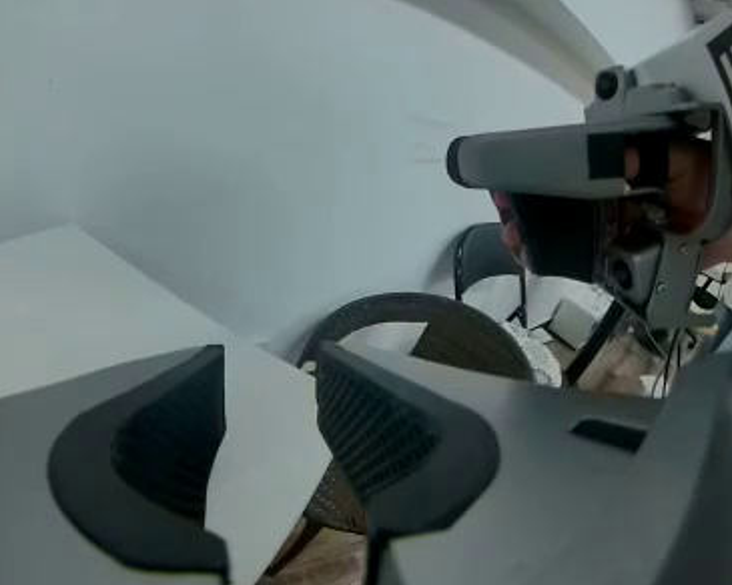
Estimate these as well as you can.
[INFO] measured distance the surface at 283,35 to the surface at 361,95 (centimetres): 21.2
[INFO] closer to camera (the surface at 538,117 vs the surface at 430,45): surface at 430,45
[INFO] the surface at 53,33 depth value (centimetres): 18.7
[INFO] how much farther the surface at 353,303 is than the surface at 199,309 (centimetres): 16.2
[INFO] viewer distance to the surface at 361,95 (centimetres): 56.0
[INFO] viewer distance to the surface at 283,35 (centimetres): 40.5
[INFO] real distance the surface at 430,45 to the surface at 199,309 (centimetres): 84.3
